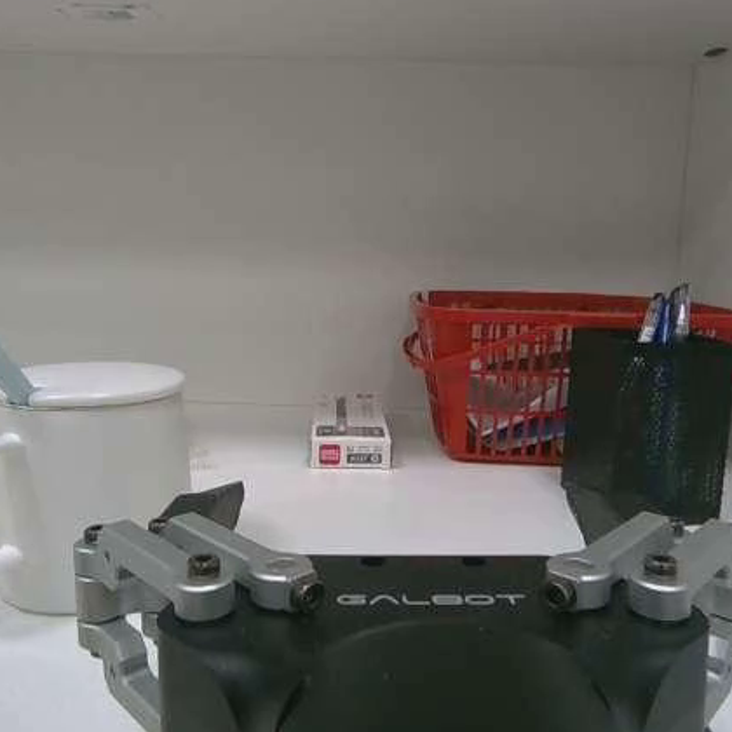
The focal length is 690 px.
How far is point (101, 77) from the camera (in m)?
0.63
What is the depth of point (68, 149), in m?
0.64
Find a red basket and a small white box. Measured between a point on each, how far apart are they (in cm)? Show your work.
Red basket: at (488, 351), depth ≈ 46.9 cm
Small white box: at (349, 434), depth ≈ 49.1 cm
Offset across the image ≈ 11.4 cm
Depth offset = 49.1 - 46.9 = 2.2 cm
Total distance = √(offset across the image² + depth offset²) = √(11.4² + 2.2²) = 11.6 cm
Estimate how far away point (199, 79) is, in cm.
62.8
